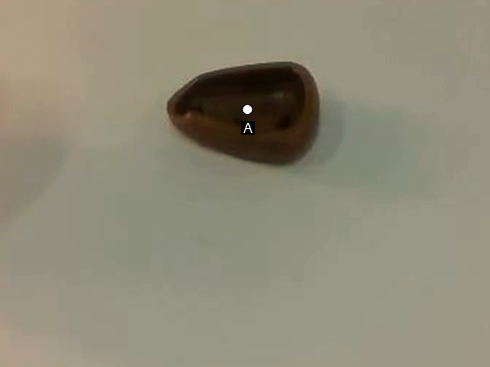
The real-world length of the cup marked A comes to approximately 94 mm.
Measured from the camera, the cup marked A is 569 mm away.
